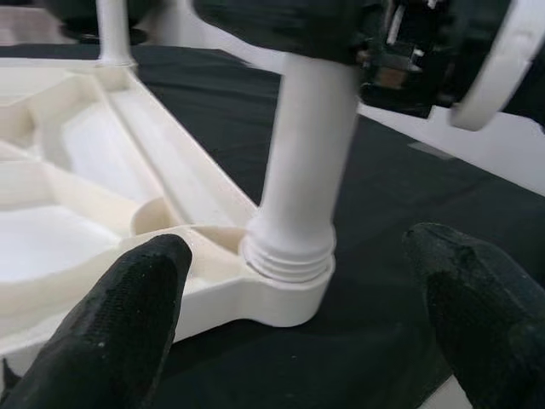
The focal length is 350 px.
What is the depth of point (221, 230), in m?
0.220
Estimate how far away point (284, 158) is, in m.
0.170
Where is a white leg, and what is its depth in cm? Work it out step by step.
Position in the image: (120, 50)
Edge pixels: (99, 33), (127, 32)
Span in the image = sqrt((127 - 99)^2 + (33 - 32)^2) = 28 px
Physical span ≈ 4.3 cm
Distance from the camera = focal length * physical span / span in the image = 350 * 4.3 / 28 = 53.8 cm
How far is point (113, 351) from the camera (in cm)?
6.1
